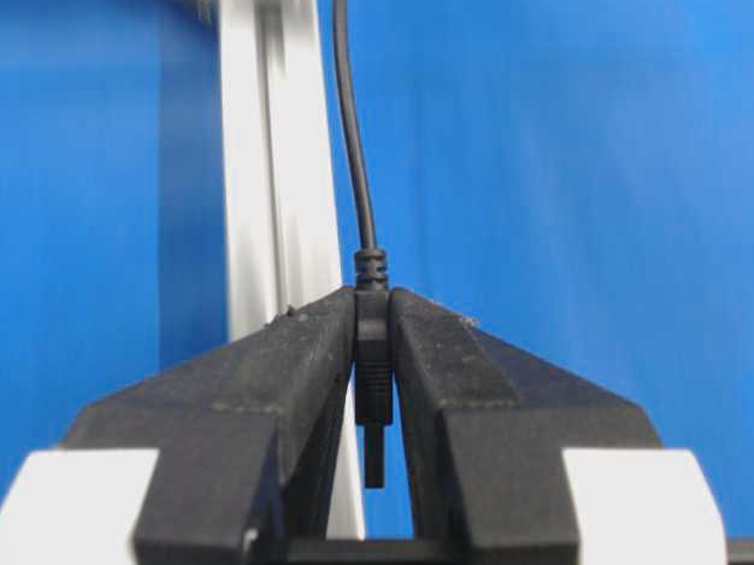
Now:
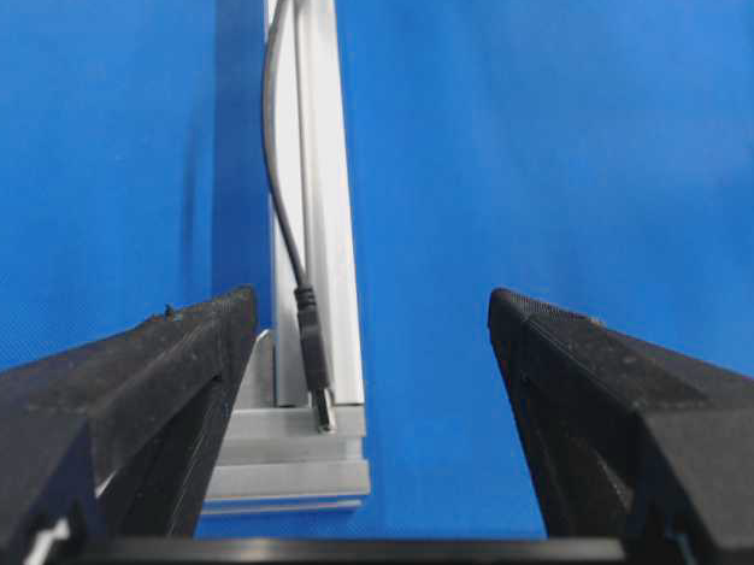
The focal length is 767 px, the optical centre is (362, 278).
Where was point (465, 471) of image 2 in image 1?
out of view
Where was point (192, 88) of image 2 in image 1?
[130, 312]
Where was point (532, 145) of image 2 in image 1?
[688, 343]
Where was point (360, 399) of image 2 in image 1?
out of view
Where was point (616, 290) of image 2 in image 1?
out of view
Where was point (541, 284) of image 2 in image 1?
out of view
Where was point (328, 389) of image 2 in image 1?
out of view
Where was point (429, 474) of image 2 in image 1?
out of view
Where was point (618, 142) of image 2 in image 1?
out of view
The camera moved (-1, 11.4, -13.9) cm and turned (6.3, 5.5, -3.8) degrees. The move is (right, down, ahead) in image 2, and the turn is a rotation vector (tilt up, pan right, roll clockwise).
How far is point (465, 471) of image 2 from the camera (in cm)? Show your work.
In image 1: out of view, so can't triangulate
Depth ~ 28.7 cm
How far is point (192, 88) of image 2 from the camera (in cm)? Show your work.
In image 1: (130, 312)
Lens distortion: small
With the camera's turn undone = (130, 312) rotated by (-6.3, -5.5, 3.8) degrees = (39, 381)
Shift in y = 381 - 88 = 293 px
Pixels from centre = 381 - 278 = 103 px
Depth = (focal length * move down - pixels from centre * move ahead) / shift = (767 * 11.4 - 103 * (-13.9)) / 293 = (8743.8 - (-1431.7)) / 293 = 10175.5 / 293 = 34.7 cm
